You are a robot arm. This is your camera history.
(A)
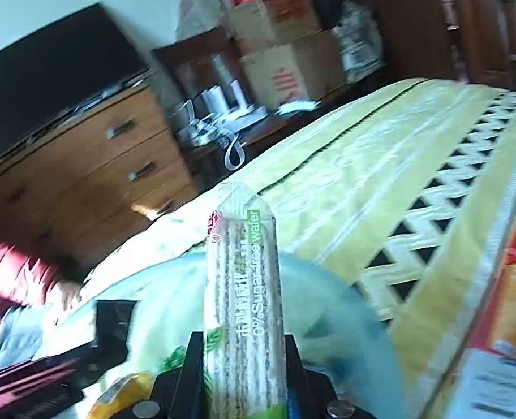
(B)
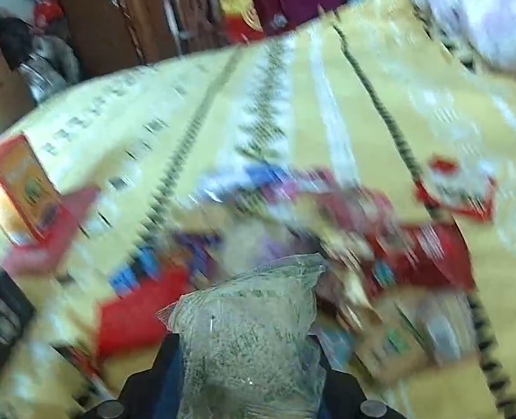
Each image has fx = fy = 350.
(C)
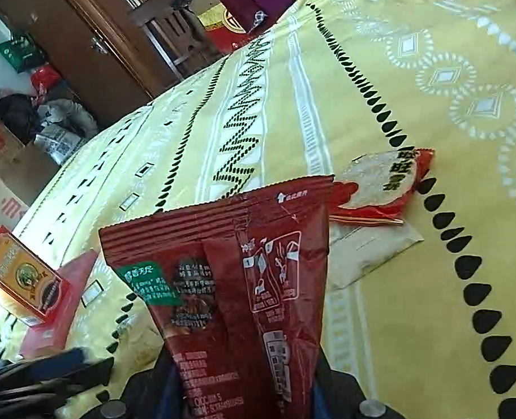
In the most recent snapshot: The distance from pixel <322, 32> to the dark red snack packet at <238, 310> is 75.9 centimeters.
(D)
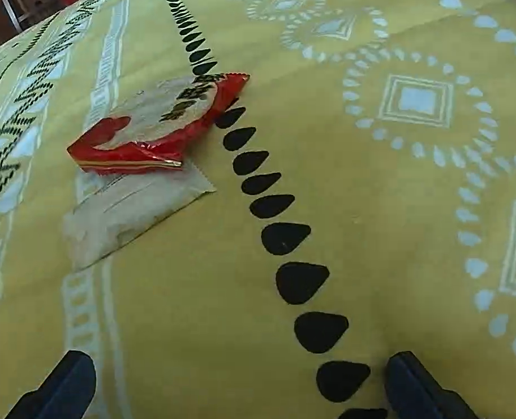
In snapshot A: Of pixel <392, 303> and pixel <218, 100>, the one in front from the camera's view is pixel <392, 303>.
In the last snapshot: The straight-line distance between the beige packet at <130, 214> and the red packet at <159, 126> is 4.5 centimeters.
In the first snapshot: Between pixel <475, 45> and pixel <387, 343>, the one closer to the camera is pixel <387, 343>.
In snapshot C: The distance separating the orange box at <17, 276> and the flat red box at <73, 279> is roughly 9.3 centimeters.
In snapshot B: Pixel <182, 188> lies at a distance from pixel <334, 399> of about 40.6 centimeters.
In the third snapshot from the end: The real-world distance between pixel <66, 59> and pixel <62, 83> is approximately 45.0 centimeters.
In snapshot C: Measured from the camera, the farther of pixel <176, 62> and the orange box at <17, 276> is pixel <176, 62>.
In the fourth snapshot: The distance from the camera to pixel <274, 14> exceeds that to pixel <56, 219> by 10.4 centimeters.
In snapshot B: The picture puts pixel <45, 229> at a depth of 40.1 centimeters.
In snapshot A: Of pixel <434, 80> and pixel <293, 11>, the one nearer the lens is pixel <434, 80>.
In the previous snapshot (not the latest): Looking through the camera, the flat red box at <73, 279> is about 45.1 centimeters away.
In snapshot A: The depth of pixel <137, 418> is 6.1 centimeters.
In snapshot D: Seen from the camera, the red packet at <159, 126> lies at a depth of 16.0 centimeters.
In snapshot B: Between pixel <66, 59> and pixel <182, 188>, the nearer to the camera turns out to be pixel <182, 188>.
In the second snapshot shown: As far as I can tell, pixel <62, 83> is 188.7 centimeters from the camera.
